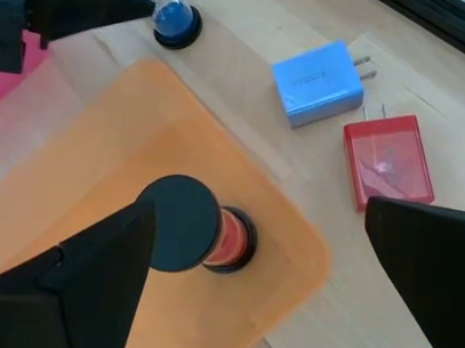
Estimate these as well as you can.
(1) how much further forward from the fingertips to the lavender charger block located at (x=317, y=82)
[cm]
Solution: roughly 16.7 centimeters
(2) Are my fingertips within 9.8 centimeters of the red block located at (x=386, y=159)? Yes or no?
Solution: no
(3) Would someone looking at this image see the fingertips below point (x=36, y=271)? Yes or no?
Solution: no
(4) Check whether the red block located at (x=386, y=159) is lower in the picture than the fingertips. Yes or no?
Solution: no
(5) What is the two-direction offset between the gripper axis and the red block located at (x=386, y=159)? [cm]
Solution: right 8.8 centimeters and down 3.0 centimeters
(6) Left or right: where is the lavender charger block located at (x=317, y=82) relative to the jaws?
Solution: right
